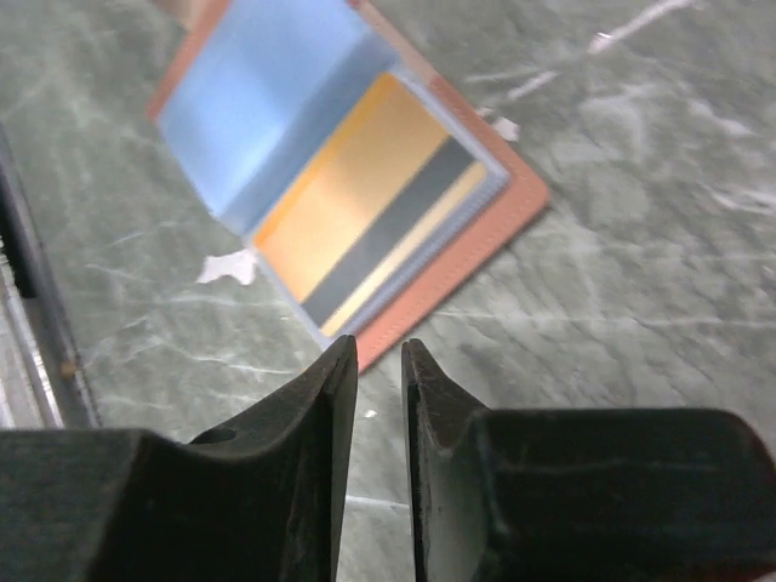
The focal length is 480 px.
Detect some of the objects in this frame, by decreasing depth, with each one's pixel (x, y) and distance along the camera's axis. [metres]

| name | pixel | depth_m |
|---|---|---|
| black metal frame | [34, 281] | 0.279 |
| orange and blue book | [360, 182] | 0.172 |

